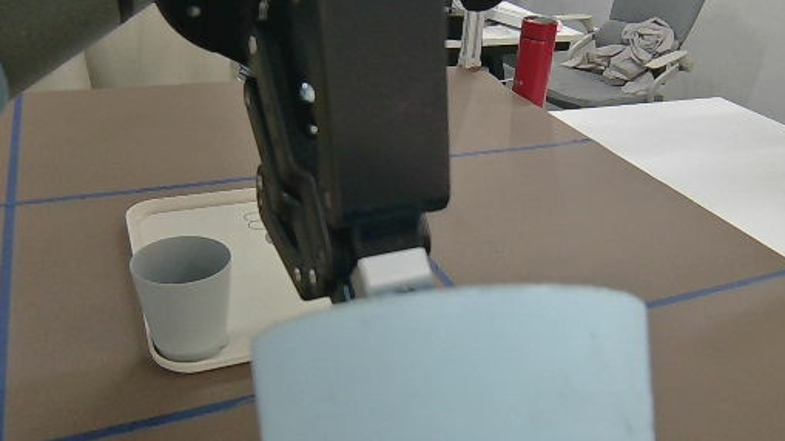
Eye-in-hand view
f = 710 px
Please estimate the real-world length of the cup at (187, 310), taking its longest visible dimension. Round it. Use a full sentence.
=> The length of the cup at (187, 310) is about 10 cm.
